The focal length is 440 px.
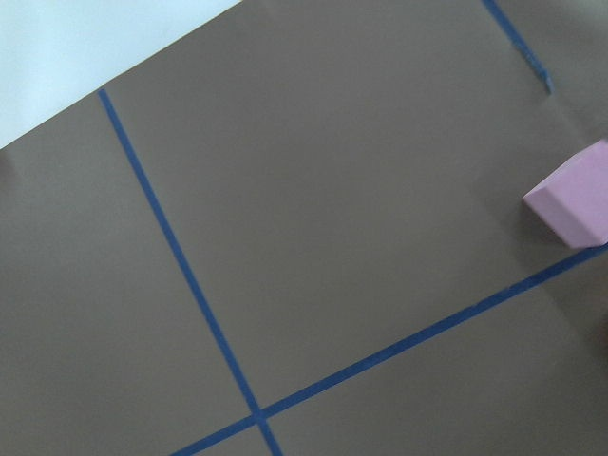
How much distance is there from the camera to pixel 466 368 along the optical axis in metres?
0.40

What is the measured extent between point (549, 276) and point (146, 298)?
1.277ft

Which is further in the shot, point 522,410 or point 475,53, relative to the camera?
point 475,53

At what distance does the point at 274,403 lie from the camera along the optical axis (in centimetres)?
42.5

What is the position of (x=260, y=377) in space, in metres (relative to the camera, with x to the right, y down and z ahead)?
(-0.042, 0.144, 0.429)

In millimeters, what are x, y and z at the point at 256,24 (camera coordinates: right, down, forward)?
(-51, -219, 468)

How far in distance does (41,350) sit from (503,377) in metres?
0.47

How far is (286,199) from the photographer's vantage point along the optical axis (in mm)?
443

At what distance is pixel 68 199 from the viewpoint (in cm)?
48.4

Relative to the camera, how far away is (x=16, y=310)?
480 millimetres

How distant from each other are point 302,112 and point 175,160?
0.471ft

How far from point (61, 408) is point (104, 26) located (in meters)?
0.42

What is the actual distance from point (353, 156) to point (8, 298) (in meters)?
0.41

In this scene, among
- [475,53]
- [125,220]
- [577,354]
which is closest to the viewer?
[577,354]

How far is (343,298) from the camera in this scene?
42.4cm

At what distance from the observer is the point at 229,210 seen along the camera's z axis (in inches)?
17.78

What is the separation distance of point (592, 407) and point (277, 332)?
0.937ft

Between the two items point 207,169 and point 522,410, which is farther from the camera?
point 207,169

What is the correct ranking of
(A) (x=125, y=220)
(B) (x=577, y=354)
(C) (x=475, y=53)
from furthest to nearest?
(A) (x=125, y=220), (C) (x=475, y=53), (B) (x=577, y=354)

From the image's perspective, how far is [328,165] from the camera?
43.9 cm

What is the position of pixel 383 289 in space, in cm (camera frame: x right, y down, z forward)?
(7.5, 5.6, 41.9)

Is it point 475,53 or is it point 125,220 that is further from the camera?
point 125,220

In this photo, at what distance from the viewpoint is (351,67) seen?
44.6 cm
